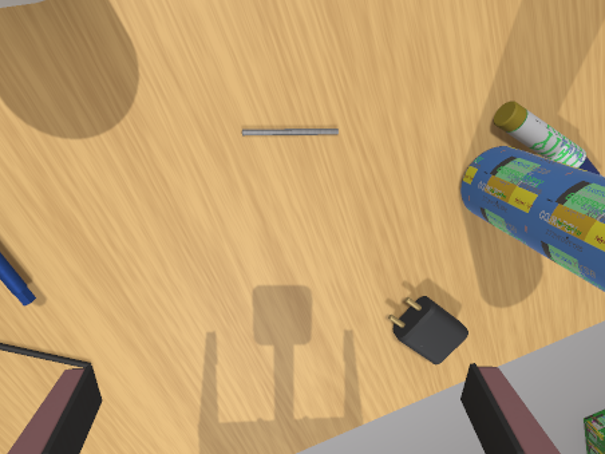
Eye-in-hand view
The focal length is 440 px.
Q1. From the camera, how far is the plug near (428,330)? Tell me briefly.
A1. In camera coordinates, the plug near (428,330) has a depth of 0.348 m.

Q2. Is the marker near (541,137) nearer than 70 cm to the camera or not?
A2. Yes

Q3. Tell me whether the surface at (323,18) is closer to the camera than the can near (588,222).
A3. No

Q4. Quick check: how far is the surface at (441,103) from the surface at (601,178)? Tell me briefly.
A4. A string stretched from the surface at (441,103) to the surface at (601,178) would measure 0.105 m.

